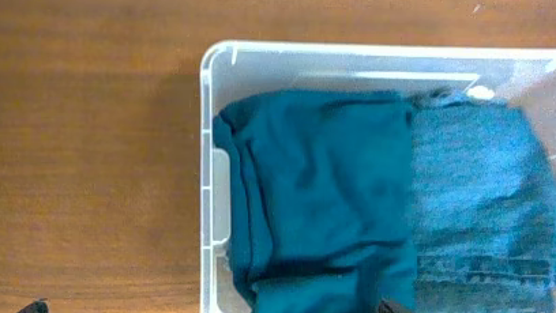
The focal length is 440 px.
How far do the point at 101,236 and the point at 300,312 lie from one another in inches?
9.40

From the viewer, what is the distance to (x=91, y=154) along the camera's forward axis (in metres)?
0.496

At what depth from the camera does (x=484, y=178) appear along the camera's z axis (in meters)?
0.484

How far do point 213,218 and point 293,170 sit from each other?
0.093 m

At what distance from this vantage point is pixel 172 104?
0.530 metres

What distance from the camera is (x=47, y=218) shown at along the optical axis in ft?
1.536

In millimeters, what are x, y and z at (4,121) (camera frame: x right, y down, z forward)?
(-324, -42, 486)

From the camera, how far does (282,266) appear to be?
42.4 cm

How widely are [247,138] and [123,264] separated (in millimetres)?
201

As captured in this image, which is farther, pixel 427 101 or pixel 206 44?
pixel 206 44

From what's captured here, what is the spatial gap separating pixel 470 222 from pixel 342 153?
0.157 m

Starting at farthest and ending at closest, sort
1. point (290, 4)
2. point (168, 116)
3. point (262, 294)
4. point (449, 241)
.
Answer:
point (290, 4) → point (168, 116) → point (449, 241) → point (262, 294)

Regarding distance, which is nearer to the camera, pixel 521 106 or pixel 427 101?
pixel 427 101

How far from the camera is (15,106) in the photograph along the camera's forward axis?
49.4 cm

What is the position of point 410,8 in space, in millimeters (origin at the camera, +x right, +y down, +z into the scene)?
(175, -198, 625)

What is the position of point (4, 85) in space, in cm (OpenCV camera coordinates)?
(-33.1, -8.8, 49.8)

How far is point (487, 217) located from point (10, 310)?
512 mm

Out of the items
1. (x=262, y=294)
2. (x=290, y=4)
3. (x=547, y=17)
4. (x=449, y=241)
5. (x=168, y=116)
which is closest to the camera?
(x=262, y=294)

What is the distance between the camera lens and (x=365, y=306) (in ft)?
1.336

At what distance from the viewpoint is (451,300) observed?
463mm

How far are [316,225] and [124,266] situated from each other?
0.712 ft

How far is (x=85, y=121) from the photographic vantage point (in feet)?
1.655

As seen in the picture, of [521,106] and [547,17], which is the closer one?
[521,106]
